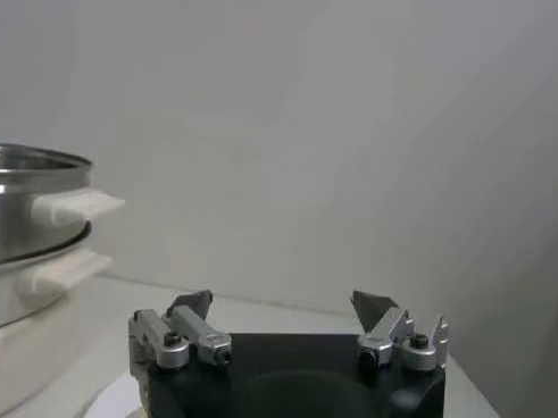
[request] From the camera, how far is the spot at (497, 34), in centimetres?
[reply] approx. 55.7 centimeters
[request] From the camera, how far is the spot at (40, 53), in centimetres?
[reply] approx. 59.4 centimeters
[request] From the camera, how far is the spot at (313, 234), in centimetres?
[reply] approx. 61.5 centimeters
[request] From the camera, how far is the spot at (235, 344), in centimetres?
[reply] approx. 16.0 centimeters
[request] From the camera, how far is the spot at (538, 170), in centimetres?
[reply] approx. 58.2 centimeters
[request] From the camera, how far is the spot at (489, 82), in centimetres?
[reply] approx. 56.6 centimeters
